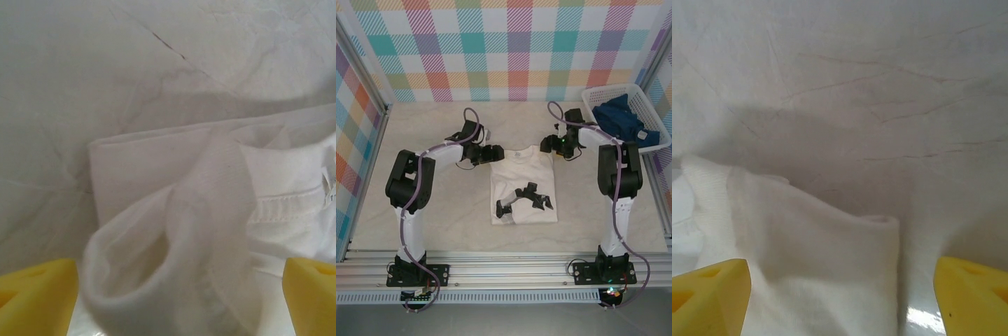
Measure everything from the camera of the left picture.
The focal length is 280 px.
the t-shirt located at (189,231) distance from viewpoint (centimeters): 8.6
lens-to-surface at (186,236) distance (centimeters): 8.5
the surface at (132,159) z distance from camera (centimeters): 10.7
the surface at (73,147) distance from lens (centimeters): 9.9
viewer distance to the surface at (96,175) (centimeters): 10.2
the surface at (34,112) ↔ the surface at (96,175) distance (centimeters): 2.9
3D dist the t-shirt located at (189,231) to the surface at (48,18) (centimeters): 8.5
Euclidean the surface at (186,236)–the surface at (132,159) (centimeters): 3.8
